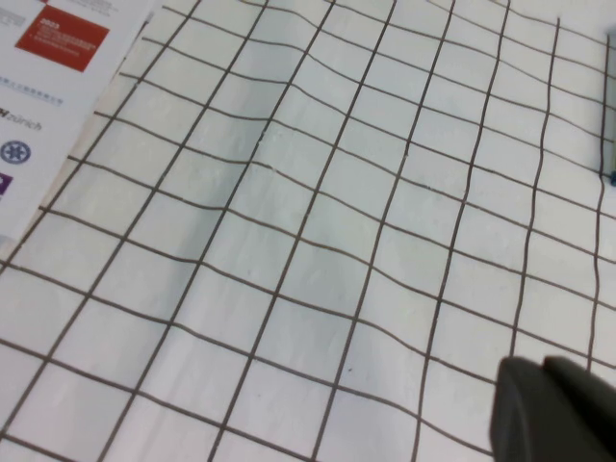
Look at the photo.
Looking through the camera, the spot at 540,34 is about 52.4 centimeters away.
How much farther the spot at 489,227 is than the spot at 340,317 from the camera: 5.6 centimeters.
The distance between the camera and the spot at 31,349 comes out to 30.1 centimeters.
The depth offset of the spot at 88,165 relative to the spot at 101,333 is 5.4 centimeters.
The direct distance between the spot at 31,349 and the spot at 340,317 works out to 16.6 centimeters.
The spot at 240,80 has a depth from the camera of 42.8 centimeters.
